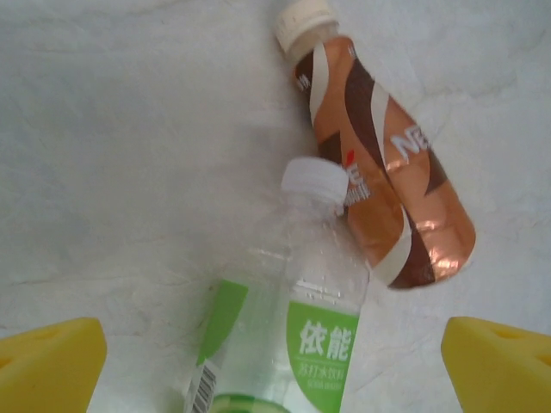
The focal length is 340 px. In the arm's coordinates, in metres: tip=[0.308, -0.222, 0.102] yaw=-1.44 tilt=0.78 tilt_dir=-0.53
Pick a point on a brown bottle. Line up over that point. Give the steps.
Brown bottle: pixel (411, 227)
Going straight down, the gripper lands at: (183, 300)
Offset right in the image: about 0.093 m
Offset up in the image: about 0.034 m
Image right, in the arm's axes = (cos(yaw), sin(yaw)) = (cos(-1.44), sin(-1.44)) = (0.130, -0.991)
Image up, in the arm's axes = (-sin(yaw), cos(yaw)) = (0.991, 0.130)
Move = offset right * image right + offset up * image up = 0.093 * (0.130, -0.991) + 0.034 * (0.991, 0.130) = (0.046, -0.088) m
Goal = tip + move = (0.308, -0.222) + (0.046, -0.088) = (0.354, -0.310) m
Length of the move = sqrt(0.046^2 + (-0.088)^2) = 0.099 m
Lined up already (within 0.02 m)? 0.099 >= 0.02, so no
